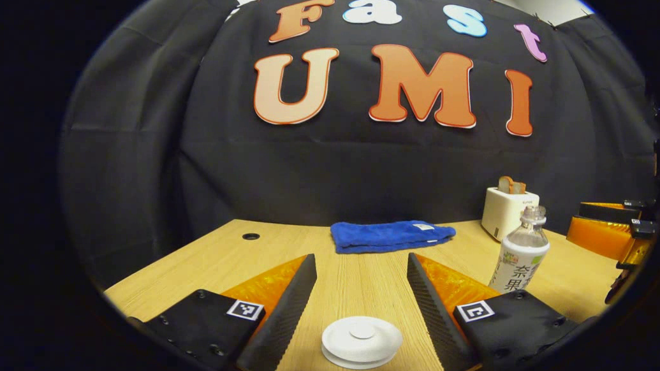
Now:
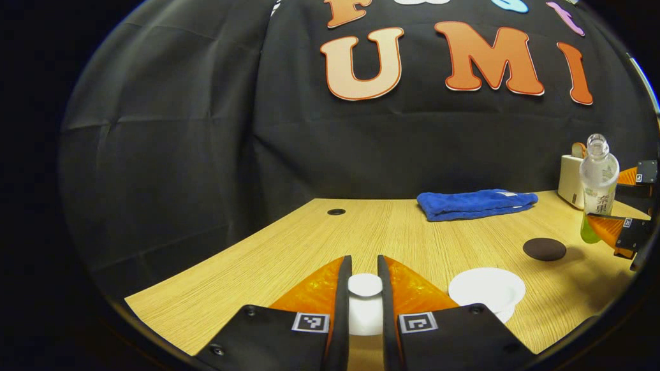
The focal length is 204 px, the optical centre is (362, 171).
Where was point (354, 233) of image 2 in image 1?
[262, 261]
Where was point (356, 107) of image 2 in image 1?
[278, 131]
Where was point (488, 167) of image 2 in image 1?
[406, 198]
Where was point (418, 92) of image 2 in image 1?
[340, 120]
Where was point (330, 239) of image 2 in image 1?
[238, 265]
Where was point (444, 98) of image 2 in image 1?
[367, 127]
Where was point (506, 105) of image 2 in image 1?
[430, 137]
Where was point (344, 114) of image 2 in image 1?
[266, 137]
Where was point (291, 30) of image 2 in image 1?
[236, 41]
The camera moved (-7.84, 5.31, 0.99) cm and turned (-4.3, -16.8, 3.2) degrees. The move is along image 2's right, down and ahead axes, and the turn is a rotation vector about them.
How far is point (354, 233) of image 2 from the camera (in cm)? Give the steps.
Same point in image 1: (262, 261)
Lens distortion: too large to triangulate
Depth ≈ 44.1 cm
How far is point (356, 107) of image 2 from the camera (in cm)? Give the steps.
Same point in image 1: (278, 131)
Lens distortion: too large to triangulate
Depth ≈ 62.1 cm
